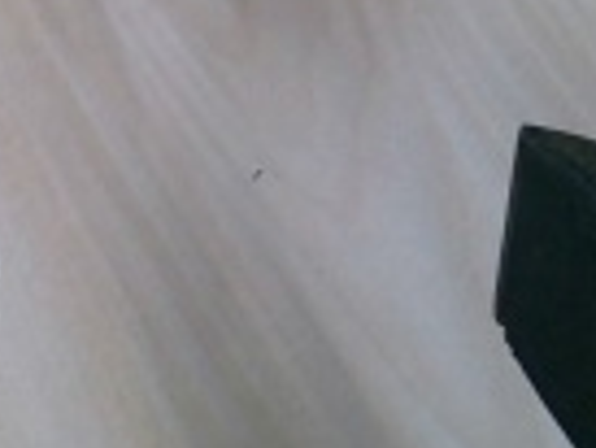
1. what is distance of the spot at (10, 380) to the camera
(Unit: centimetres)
About 17.0 cm.
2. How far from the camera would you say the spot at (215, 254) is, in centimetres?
About 18.0 cm.
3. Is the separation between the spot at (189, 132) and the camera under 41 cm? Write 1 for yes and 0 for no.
1
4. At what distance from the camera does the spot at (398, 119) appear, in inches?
About 7.5 in.
